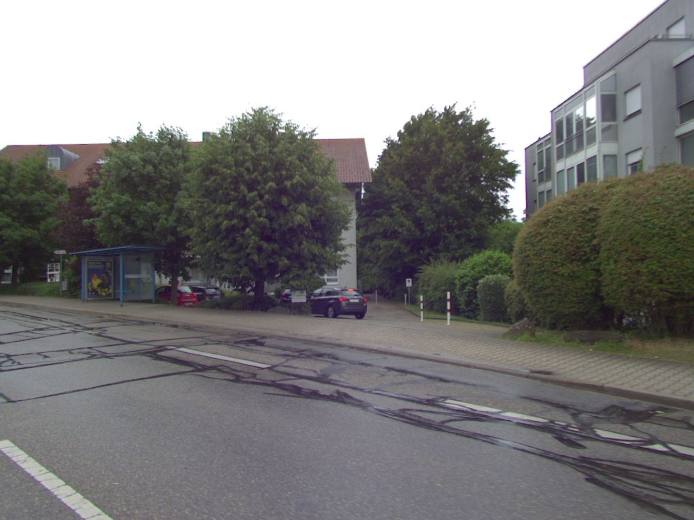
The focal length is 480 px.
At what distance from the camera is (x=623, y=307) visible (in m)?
8.95

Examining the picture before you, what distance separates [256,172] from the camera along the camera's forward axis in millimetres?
15927

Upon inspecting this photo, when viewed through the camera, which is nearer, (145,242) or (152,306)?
(145,242)

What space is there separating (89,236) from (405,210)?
22421 millimetres

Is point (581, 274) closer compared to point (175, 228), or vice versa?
point (581, 274)

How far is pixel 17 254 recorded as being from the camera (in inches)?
1086

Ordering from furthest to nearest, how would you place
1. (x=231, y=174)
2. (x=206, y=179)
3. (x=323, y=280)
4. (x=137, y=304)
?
(x=137, y=304)
(x=323, y=280)
(x=206, y=179)
(x=231, y=174)

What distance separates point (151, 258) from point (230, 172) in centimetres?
883

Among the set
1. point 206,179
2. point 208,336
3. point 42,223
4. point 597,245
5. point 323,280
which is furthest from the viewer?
point 42,223

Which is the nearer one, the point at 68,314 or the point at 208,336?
the point at 208,336

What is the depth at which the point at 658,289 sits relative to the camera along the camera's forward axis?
27.3 feet

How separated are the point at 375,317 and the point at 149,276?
12.2 metres

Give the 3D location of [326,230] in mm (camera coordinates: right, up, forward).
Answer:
(-751, 1030, 17017)

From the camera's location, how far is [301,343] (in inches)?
440

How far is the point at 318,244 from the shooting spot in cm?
1739

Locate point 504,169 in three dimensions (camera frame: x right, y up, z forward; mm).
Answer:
(9848, 5549, 30377)

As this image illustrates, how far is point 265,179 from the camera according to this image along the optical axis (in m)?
15.9

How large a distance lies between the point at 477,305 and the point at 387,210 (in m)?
16.0

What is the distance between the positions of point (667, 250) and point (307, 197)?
34.9ft

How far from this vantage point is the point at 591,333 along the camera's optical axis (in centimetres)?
1038

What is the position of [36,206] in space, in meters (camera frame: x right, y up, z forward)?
(-18.90, 3.17, 27.91)

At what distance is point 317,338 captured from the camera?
11690 mm

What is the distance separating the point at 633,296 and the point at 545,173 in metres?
25.5
